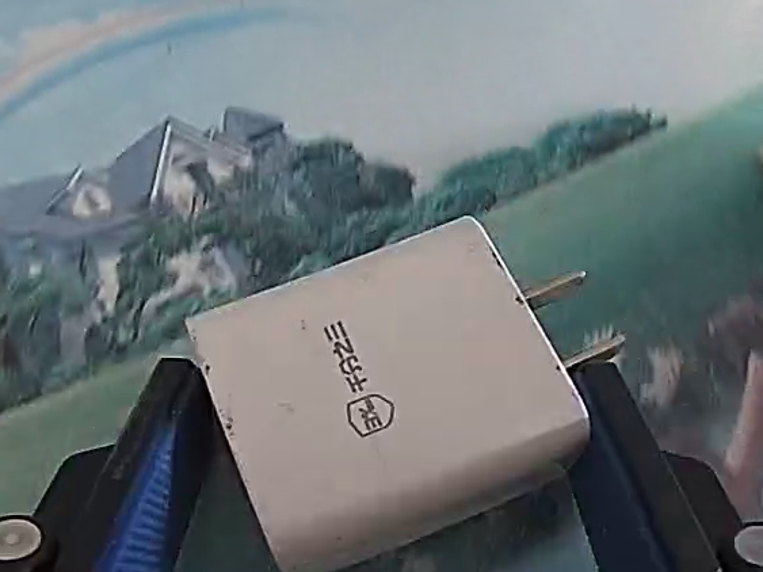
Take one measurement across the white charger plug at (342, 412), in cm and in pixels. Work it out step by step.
True span ≈ 4.4 cm
Edge pixels: (233, 459), (543, 328)
Span in pixels = √((543 - 233)² + (459 - 328)²) = 337 px
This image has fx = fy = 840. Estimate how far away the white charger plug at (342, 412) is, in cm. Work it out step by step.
Distance = focal length × true span / span in pixels = 840 × 4.4 / 337 = 11.0 cm
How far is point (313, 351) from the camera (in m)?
0.106
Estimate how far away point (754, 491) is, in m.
0.123
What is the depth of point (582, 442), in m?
0.103
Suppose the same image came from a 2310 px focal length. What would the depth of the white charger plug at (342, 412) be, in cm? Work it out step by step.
Distance = focal length × true span / span in pixels = 2310 × 4.4 / 337 = 30.2 cm
